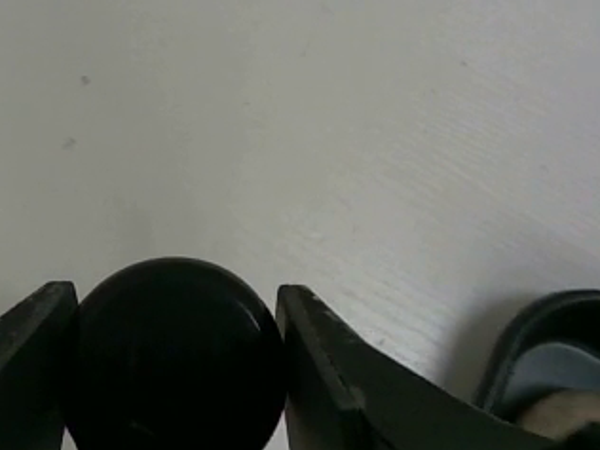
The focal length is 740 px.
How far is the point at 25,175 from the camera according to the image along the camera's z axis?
0.816ft

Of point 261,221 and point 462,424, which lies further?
point 261,221

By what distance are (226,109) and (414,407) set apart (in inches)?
7.91

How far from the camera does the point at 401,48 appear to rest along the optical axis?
29.7cm

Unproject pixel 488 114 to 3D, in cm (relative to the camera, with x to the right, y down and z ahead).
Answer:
(7.2, -4.3, 29.9)

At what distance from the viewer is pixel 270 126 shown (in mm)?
276

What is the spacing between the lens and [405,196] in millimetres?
283

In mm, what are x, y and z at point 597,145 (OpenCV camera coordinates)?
(116, -32, 309)

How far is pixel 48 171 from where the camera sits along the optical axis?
0.251 meters

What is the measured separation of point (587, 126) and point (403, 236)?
0.092m

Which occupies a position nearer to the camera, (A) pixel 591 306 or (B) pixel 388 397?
(B) pixel 388 397

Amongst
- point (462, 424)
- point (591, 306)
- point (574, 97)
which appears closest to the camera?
point (462, 424)

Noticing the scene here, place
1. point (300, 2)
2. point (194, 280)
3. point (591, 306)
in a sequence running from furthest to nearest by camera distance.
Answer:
point (300, 2) → point (591, 306) → point (194, 280)

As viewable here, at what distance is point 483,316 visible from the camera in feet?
0.919

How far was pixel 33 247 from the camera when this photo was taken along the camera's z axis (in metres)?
0.244

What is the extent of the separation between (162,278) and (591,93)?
0.784 ft

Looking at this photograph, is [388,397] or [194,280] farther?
[194,280]

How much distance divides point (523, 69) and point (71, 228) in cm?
18.8

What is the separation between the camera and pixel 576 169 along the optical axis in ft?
0.996

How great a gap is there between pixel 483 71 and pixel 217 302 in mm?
208

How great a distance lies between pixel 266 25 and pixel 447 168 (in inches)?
3.44

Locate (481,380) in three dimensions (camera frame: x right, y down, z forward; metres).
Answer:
(0.058, 0.051, 0.252)

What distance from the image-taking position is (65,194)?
9.88 inches
